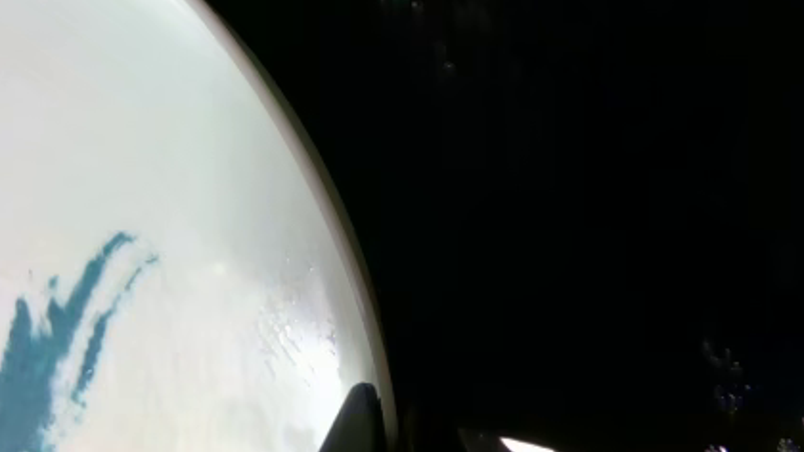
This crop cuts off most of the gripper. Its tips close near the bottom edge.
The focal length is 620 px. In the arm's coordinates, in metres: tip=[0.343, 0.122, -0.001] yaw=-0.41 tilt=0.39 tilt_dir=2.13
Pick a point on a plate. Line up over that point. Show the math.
Plate: pixel (56, 190)
Where the gripper would land: (390, 406)
Gap right in the image ≈ -0.062 m
Gap up in the image ≈ 0.033 m
Image right, in the arm's axes = (cos(yaw), sin(yaw)) = (cos(-0.41), sin(-0.41)) = (0.917, -0.399)
Image up, in the arm's axes = (-sin(yaw), cos(yaw)) = (0.399, 0.917)
Move = gap right × image right + gap up × image up = -0.062 × (0.917, -0.399) + 0.033 × (0.399, 0.917) = (-0.044, 0.055) m
Goal = tip + move = (0.343, 0.122) + (-0.044, 0.055) = (0.299, 0.177) m
Length of the move = √((-0.044)² + 0.055²) = 0.070 m
Lined up already (within 0.02 m)? 0.070 ≥ 0.02, so no
